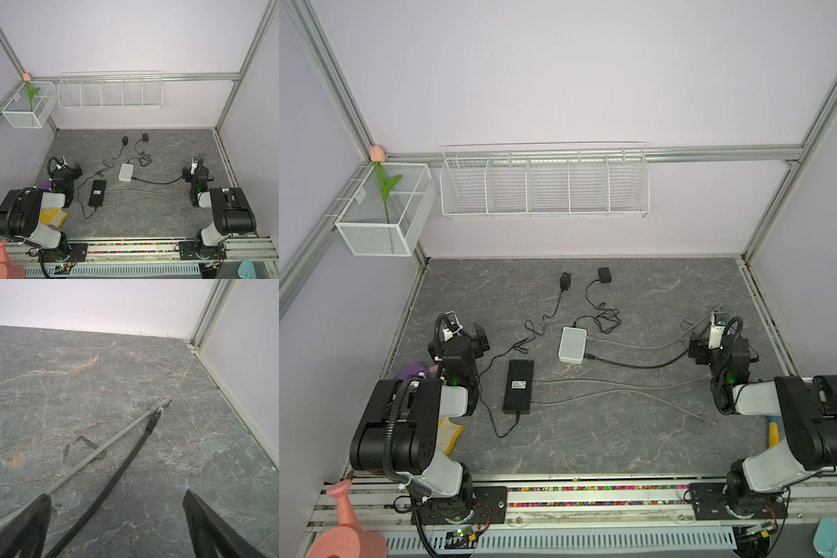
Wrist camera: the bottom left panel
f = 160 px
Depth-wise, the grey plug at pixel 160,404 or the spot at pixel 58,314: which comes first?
The grey plug at pixel 160,404.
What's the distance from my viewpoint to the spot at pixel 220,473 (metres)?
Around 0.202 metres.
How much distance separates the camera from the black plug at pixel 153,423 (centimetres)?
Around 21.6 centimetres.
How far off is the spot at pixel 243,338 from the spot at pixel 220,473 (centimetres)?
Around 28.7 centimetres.
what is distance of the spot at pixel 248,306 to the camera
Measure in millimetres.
Around 337 millimetres.
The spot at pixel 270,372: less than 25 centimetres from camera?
No.
